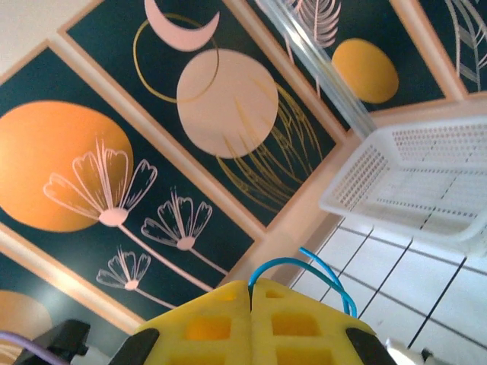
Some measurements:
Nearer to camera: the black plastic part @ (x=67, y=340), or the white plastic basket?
the black plastic part

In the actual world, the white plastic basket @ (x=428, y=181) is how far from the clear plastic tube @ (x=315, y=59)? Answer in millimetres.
397 millimeters

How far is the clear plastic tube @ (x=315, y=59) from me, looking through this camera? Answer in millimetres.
762 millimeters

